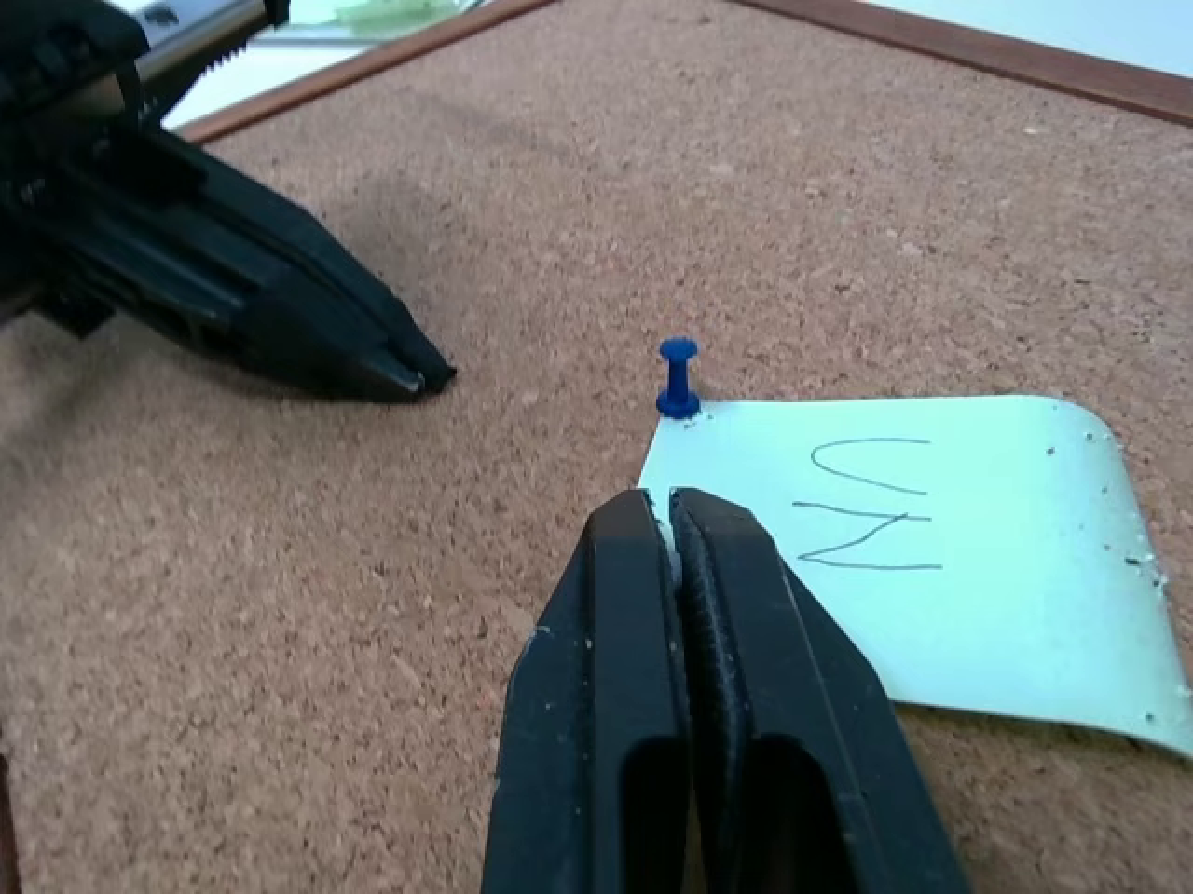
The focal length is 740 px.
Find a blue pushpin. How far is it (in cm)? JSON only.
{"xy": [675, 379], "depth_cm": 12.6}
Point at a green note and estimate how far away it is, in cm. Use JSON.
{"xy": [932, 541], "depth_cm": 10.4}
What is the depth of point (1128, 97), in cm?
17.7
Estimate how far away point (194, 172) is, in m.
0.135
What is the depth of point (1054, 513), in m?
0.103
